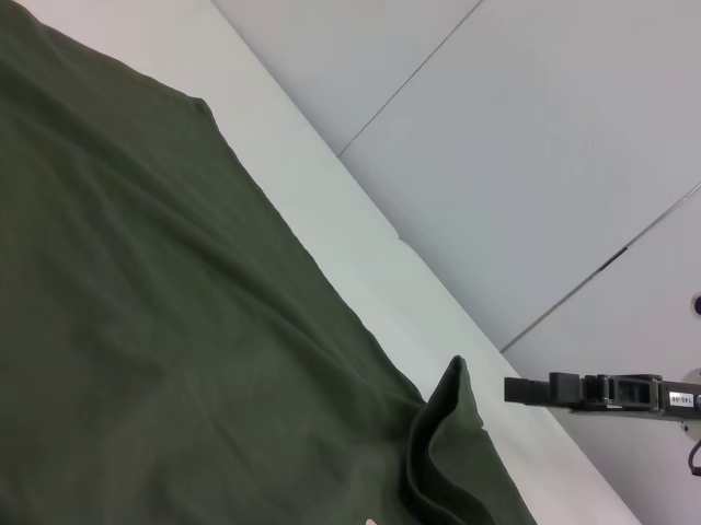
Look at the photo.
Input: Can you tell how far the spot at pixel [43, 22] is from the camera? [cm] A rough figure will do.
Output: I'd say 54 cm.
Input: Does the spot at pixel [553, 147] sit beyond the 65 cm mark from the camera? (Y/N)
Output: Y
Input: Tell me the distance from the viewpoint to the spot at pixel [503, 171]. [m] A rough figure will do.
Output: The depth is 0.92 m.
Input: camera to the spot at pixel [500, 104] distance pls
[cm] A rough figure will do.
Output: It's roughly 92 cm from the lens.
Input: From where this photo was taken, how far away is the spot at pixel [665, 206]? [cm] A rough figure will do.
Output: About 82 cm from the camera.
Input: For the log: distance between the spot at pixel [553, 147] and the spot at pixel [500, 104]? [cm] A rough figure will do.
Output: Around 10 cm.
